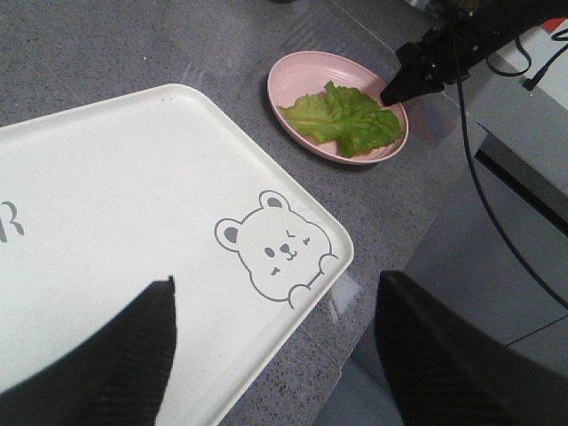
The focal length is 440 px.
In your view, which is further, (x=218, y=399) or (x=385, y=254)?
(x=385, y=254)

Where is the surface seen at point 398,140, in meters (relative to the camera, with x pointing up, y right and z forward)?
(0.076, 0.175, 0.612)

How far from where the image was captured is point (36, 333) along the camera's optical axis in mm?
274

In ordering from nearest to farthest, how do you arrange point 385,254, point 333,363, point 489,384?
point 489,384
point 333,363
point 385,254

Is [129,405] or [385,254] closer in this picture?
[129,405]

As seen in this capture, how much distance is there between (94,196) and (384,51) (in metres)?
0.698

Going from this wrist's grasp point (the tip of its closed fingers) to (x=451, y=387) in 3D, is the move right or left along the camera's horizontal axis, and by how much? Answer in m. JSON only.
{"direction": "right", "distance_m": 0.030}

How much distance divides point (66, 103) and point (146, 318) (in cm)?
37.5

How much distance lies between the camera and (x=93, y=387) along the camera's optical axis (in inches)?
2.76

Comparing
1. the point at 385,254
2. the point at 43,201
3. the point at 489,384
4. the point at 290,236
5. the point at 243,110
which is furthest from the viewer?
the point at 243,110

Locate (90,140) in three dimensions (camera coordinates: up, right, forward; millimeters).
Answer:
(48, -160, 388)

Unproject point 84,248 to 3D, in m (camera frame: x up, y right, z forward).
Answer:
(-0.039, -0.137, 0.323)

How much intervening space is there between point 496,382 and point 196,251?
1.026 feet

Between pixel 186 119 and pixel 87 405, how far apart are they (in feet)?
1.379

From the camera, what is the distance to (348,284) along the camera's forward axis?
42.3 centimetres

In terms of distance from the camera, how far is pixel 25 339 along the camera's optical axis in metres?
0.268

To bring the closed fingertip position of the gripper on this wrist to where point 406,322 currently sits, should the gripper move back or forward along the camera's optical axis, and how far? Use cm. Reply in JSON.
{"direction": "back", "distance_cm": 2.3}

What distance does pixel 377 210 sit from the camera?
0.523m

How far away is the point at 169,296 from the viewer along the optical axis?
0.358 ft

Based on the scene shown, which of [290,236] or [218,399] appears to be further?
[290,236]

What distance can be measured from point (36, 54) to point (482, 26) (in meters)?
0.479

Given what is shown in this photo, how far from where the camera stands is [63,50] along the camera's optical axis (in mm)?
458

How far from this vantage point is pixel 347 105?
616 millimetres

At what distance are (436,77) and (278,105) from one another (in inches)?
8.09

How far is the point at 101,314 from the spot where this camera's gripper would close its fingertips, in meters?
0.218

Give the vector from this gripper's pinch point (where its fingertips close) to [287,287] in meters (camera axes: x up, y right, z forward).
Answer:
(-0.051, 0.012, 0.262)

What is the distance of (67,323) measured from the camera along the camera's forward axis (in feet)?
0.934
